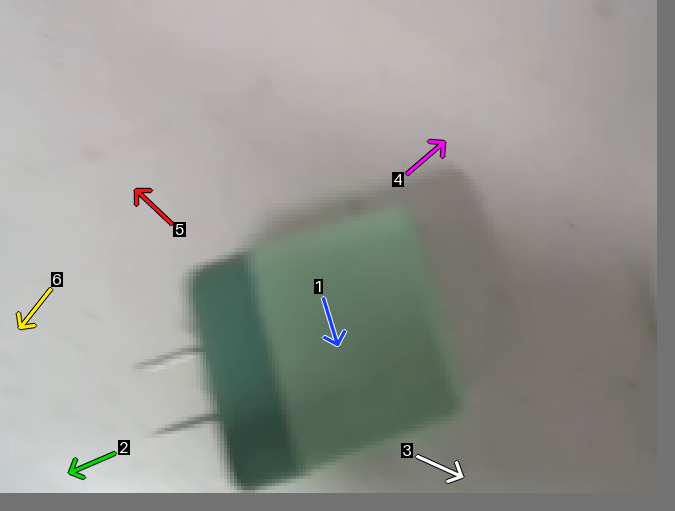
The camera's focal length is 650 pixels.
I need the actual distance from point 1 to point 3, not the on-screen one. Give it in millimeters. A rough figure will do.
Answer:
around 47 mm
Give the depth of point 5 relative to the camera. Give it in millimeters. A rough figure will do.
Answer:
around 160 mm
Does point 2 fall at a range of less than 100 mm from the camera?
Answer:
nope
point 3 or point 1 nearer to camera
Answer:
point 1
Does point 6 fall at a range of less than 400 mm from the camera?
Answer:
yep
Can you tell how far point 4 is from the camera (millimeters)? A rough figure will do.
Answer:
around 149 mm
